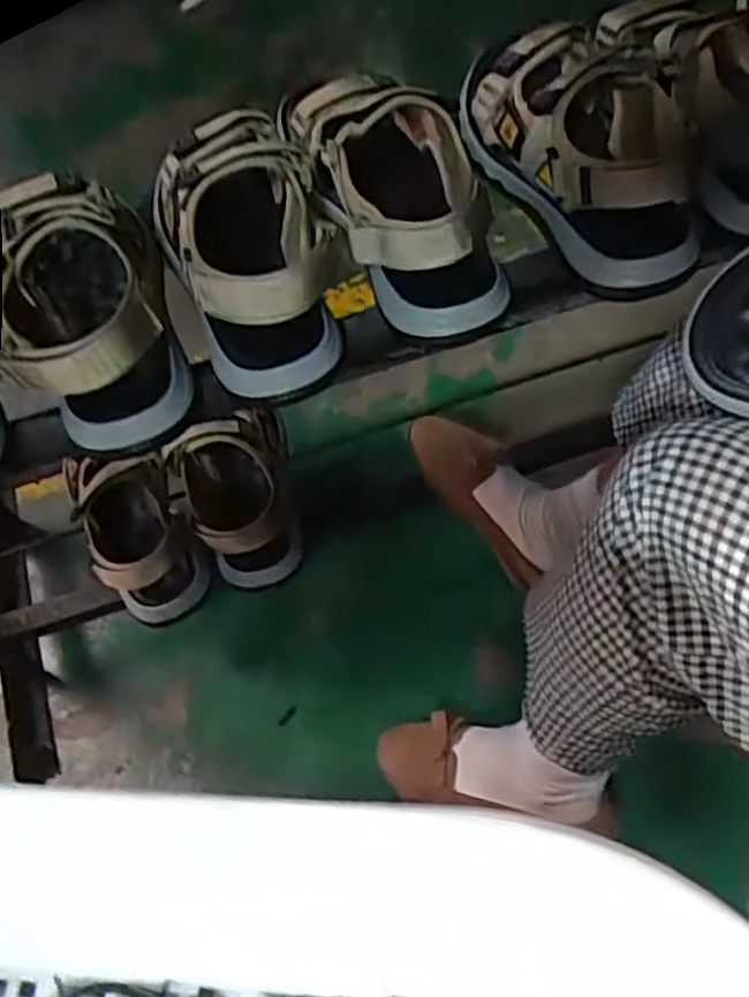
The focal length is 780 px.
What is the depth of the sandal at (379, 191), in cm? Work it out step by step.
Edge pixels: (339, 77), (482, 330)
True size ≈ 20.6 cm
Size in the image = √((482 - 339)² + (330 - 77)²) = 291 px
Distance = focal length · true size / size in the image = 780 · 20.6 / 291 = 55.2 cm
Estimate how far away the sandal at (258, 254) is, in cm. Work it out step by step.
Edge pixels: (200, 123), (312, 386)
True size ≈ 20.0 cm
Size in the image = √((312 - 200)² + (386 - 123)²) = 286 px
Distance = focal length · true size / size in the image = 780 · 20.0 / 286 = 54.5 cm
